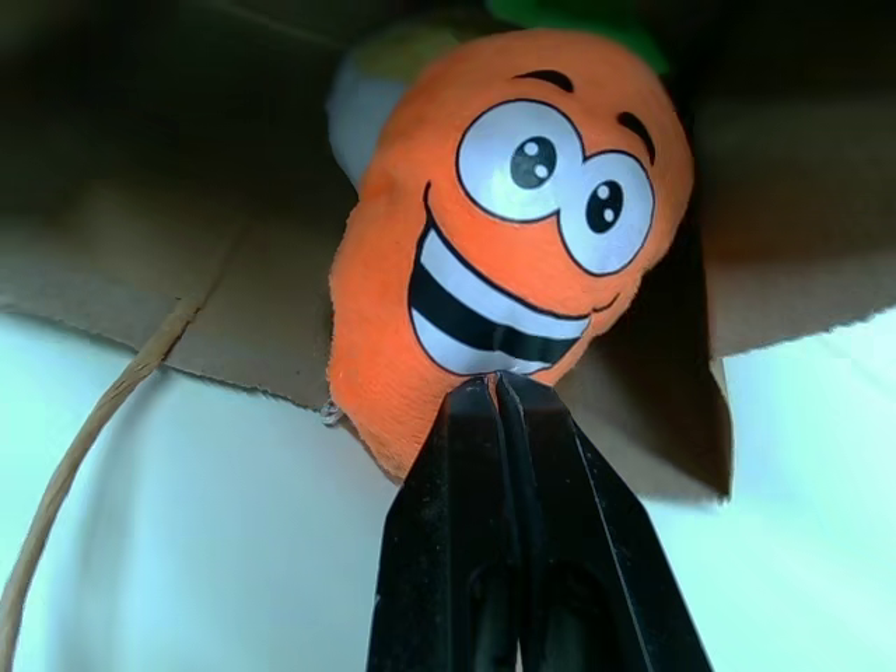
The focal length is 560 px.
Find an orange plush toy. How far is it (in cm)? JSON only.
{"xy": [524, 192], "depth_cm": 10.0}
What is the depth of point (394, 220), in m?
0.107
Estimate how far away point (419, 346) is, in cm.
10.5
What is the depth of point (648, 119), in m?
0.116
